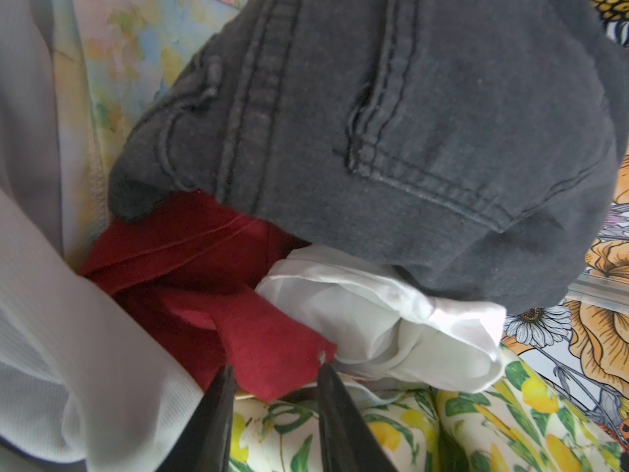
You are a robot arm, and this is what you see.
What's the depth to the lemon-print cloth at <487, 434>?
Approximately 13.3 cm.
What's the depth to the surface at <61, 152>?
Approximately 8.2 cm.
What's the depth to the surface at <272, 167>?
Approximately 6.7 cm.
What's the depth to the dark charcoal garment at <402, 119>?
Approximately 8.6 cm.
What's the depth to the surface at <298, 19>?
Approximately 7.6 cm.
